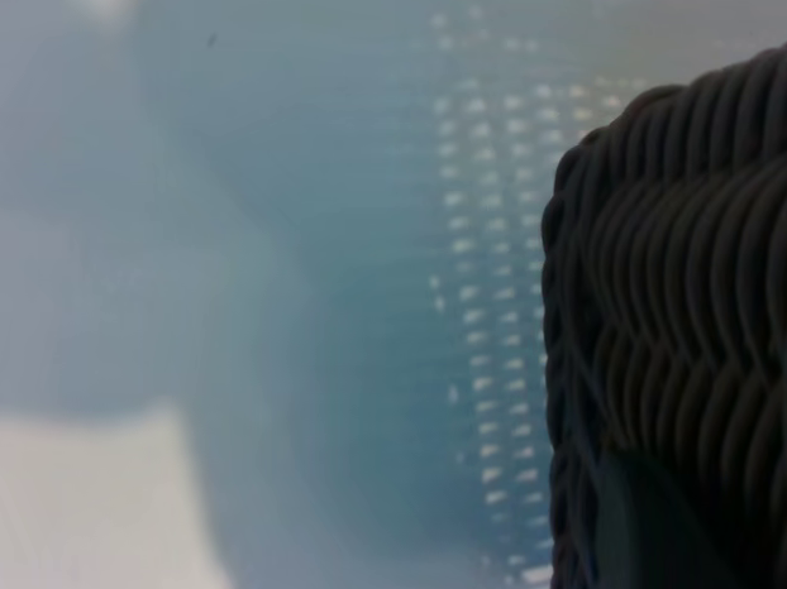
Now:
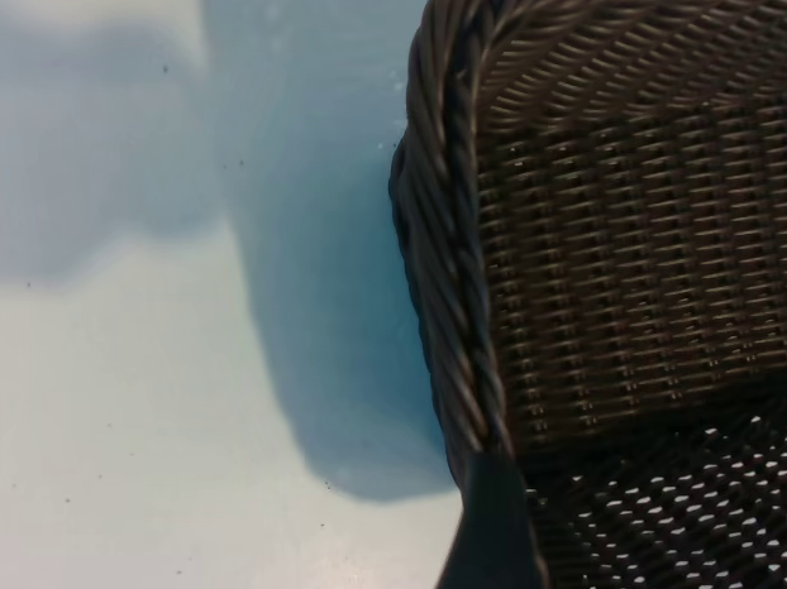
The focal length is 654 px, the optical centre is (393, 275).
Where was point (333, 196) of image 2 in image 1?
[451, 237]
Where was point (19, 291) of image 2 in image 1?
out of view
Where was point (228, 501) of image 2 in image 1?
out of view
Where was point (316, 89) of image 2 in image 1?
[443, 73]
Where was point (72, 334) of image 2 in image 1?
[28, 436]
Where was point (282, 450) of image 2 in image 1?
out of view
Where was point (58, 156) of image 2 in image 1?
[36, 135]
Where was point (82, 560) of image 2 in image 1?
out of view
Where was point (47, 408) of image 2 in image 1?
out of view
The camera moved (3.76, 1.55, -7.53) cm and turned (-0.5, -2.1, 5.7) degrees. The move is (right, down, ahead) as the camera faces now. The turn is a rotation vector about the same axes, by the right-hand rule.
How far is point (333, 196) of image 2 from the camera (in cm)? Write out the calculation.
Same point in image 1: (451, 237)
Lens distortion: small
Without the rotation = (451, 237) rotated by (0.5, 2.1, -5.7) degrees = (471, 224)
Disparity in x = 471 - 333 = 138 px
Pixels from centre = 471 - 393 = 78 px
Depth = (focal length * move right - pixels from centre * move ahead) / disparity = (654 * 3.76 - 78 * (-7.53)) / 138 = (2459.04 - (-587.34)) / 138 = 3046.38 / 138 = 22.1 cm
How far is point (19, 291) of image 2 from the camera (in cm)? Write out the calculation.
Same point in image 1: out of view, so can't triangulate
Depth ~ 18.7 cm
